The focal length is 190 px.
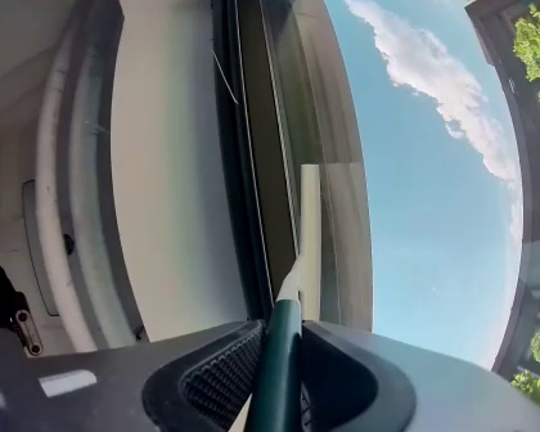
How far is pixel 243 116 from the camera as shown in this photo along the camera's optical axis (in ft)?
0.919

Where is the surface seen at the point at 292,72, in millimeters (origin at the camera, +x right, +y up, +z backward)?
(40, 290, -346)

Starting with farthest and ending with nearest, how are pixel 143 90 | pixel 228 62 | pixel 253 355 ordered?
pixel 143 90
pixel 228 62
pixel 253 355

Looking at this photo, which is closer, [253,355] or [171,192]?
[253,355]

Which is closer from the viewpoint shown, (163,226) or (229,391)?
(229,391)

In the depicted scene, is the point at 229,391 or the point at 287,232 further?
the point at 287,232

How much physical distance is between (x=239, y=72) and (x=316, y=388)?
380mm

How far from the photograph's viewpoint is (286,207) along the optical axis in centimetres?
33.1

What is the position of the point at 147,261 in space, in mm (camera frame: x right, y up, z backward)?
(-259, -92, -370)

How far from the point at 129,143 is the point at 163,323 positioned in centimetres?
39.8

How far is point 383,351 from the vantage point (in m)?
0.056

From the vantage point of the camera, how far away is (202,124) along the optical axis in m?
0.395

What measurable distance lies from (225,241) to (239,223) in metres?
0.112

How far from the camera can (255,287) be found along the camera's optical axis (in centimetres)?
30.7

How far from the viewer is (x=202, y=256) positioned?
0.394m

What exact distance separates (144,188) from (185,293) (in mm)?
237

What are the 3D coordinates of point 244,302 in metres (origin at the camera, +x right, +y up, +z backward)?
(-0.059, -0.194, -0.412)

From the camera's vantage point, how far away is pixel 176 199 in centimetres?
38.4

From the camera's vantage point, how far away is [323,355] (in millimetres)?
69

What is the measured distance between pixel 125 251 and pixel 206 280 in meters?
0.185

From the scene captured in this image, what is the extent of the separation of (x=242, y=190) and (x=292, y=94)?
0.222 m

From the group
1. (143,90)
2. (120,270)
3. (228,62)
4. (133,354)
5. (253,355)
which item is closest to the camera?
(133,354)

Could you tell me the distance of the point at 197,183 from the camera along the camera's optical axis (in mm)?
393
